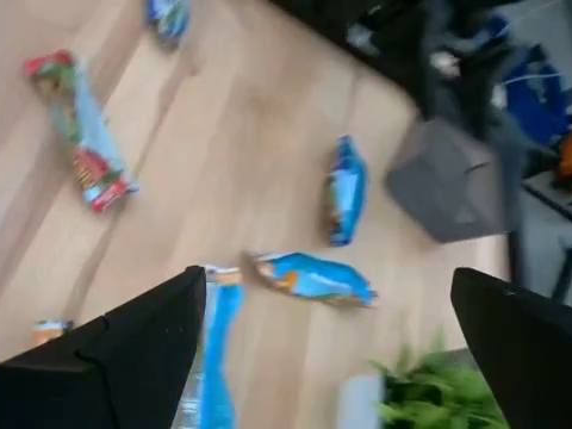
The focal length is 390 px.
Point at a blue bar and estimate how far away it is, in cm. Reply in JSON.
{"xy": [310, 277], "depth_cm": 35.3}
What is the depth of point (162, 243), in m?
0.315
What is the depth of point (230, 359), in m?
0.314
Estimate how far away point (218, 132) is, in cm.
37.5
